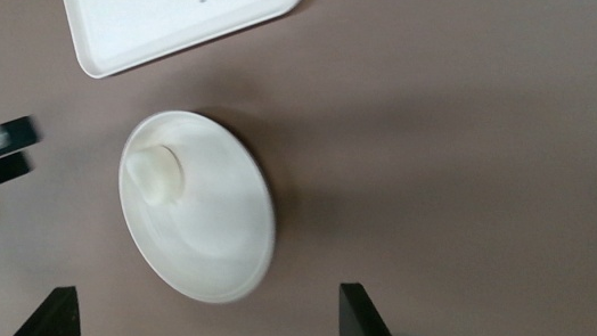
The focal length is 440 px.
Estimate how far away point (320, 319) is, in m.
0.396
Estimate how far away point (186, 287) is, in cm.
45.7
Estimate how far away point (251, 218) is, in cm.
40.0
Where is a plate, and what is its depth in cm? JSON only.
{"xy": [213, 226], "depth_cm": 43.2}
